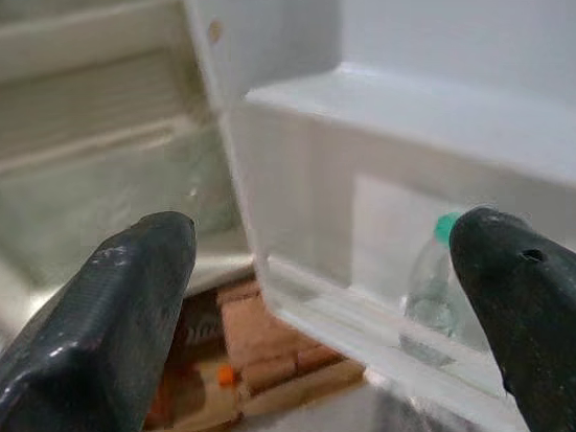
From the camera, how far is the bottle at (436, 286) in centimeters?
42.1
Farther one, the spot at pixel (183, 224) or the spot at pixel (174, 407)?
spot at pixel (174, 407)
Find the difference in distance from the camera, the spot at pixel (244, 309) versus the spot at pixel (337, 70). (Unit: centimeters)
40.7
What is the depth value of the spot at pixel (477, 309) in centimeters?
9.1
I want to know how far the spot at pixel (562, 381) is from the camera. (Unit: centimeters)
6.3
